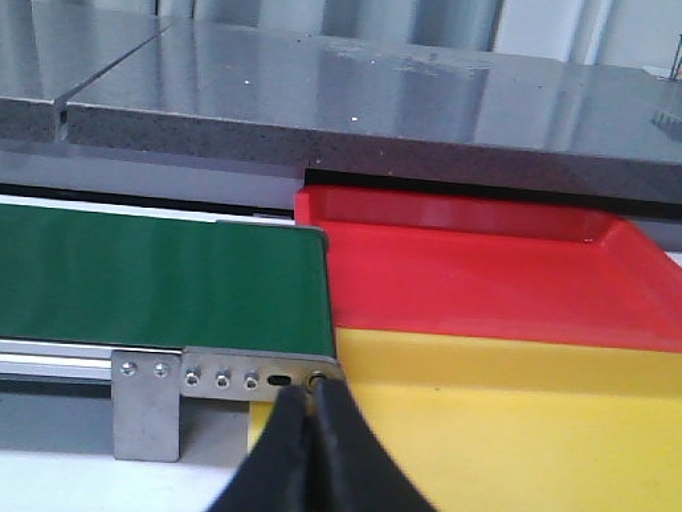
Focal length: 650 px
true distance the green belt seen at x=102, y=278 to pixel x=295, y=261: 11.7 cm
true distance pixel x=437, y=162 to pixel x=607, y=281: 18.4 cm
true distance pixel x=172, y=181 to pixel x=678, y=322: 45.3 cm
